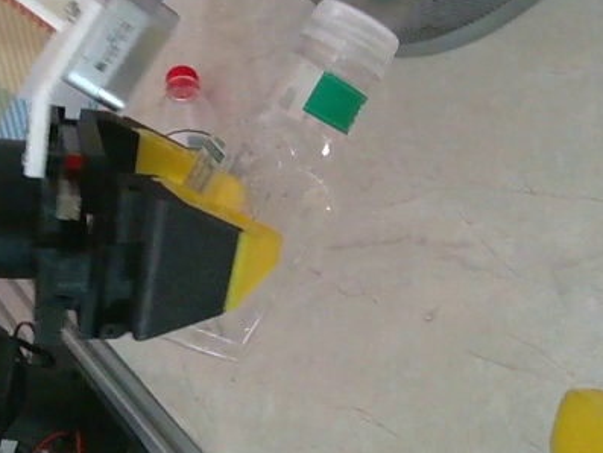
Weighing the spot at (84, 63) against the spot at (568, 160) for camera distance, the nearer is the spot at (84, 63).
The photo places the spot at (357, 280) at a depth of 403 mm.
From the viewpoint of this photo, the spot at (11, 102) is 690 mm away.
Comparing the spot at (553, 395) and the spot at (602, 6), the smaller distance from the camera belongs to the spot at (553, 395).
